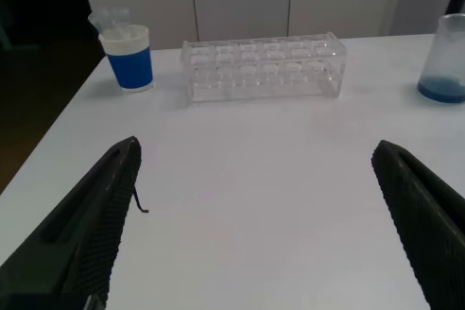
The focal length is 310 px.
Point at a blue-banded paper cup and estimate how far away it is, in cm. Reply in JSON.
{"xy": [127, 47], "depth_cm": 46.2}
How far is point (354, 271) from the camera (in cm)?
25.8
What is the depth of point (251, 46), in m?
0.473
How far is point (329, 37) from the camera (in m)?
0.461
